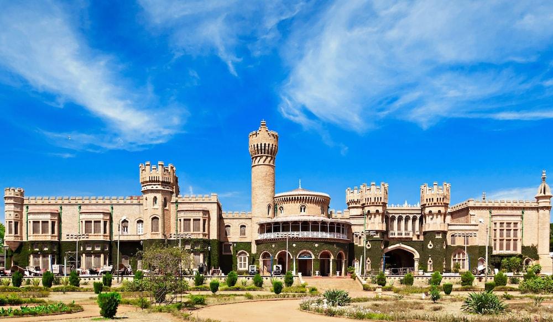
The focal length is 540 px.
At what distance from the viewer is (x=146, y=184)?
6800 centimetres

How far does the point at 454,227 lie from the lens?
73000mm

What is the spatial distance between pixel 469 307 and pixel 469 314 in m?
1.56

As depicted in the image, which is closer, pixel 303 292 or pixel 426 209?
pixel 303 292

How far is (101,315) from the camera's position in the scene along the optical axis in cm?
3100

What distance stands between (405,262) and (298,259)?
18354 millimetres

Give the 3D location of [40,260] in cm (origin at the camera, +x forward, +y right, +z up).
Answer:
(6581, -2857, -1206)

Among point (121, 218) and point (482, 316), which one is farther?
point (121, 218)

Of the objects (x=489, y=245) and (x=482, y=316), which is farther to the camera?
(x=489, y=245)

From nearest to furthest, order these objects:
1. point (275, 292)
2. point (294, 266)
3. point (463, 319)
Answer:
1. point (463, 319)
2. point (275, 292)
3. point (294, 266)

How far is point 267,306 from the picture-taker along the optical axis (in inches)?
1556

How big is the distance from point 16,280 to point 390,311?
35350 millimetres

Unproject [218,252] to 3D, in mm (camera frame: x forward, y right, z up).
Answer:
(68875, -7325, -11565)

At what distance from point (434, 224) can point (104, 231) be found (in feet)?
139

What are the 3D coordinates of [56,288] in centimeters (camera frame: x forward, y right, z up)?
(4894, -1980, -1150)

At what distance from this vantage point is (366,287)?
55.0 metres

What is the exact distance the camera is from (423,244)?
72.9 meters

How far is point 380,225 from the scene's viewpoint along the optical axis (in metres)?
72.5

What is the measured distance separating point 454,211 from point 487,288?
28500 mm

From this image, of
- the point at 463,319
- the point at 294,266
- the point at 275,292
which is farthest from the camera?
the point at 294,266

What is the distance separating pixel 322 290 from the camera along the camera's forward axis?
52781mm

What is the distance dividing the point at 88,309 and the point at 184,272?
1843 cm

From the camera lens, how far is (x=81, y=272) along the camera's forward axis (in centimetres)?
5997
